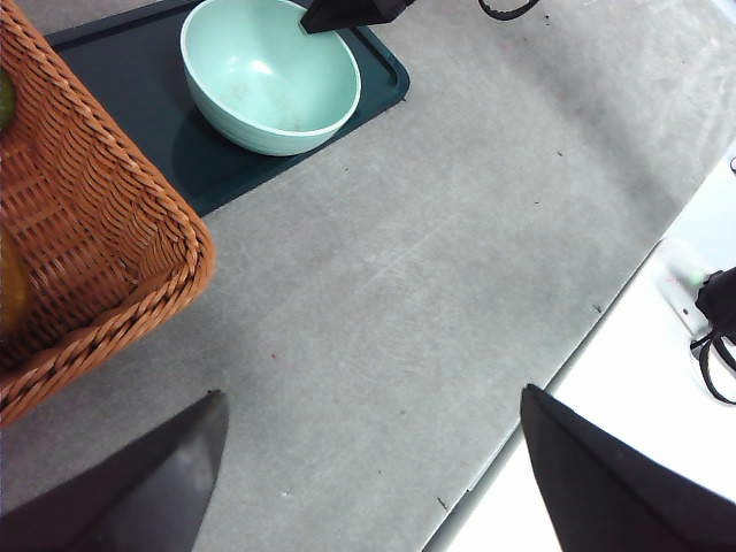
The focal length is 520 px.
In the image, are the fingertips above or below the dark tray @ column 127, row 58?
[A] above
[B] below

[B] below

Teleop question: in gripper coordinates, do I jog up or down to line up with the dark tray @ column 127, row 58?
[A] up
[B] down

[A] up

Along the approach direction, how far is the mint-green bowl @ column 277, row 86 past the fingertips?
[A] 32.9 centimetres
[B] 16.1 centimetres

[A] 32.9 centimetres

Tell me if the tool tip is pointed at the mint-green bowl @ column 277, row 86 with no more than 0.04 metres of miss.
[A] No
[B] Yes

[A] No

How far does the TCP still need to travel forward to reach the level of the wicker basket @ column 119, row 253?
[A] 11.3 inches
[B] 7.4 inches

[B] 7.4 inches

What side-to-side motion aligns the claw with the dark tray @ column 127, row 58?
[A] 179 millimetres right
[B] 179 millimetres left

[B] 179 millimetres left

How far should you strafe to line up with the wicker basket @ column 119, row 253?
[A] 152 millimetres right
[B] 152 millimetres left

[B] 152 millimetres left

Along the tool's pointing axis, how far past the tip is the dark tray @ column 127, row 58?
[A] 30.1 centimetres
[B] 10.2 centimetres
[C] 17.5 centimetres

[A] 30.1 centimetres

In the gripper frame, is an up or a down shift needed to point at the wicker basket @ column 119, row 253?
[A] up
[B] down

[B] down

